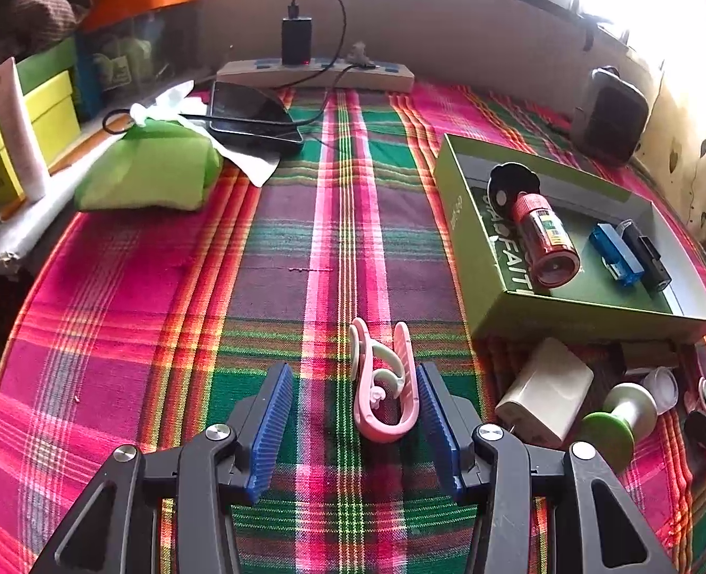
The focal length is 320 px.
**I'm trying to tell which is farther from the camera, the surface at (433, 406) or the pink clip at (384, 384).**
The pink clip at (384, 384).

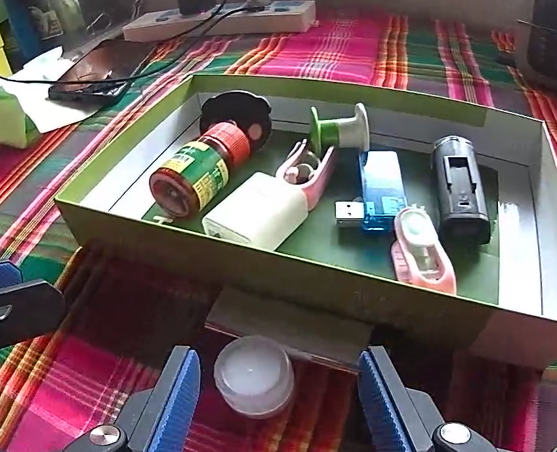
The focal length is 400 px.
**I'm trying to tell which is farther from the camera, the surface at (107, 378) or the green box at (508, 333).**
The surface at (107, 378).

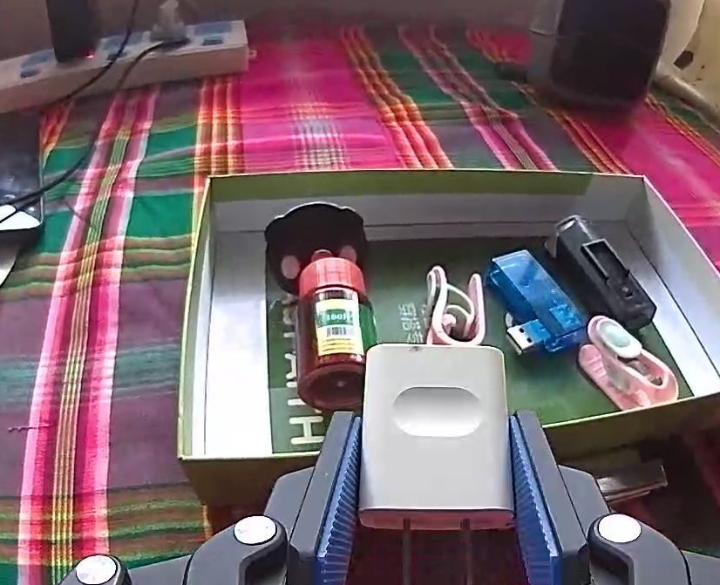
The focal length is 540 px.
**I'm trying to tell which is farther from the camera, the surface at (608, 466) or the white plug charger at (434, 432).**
The surface at (608, 466).

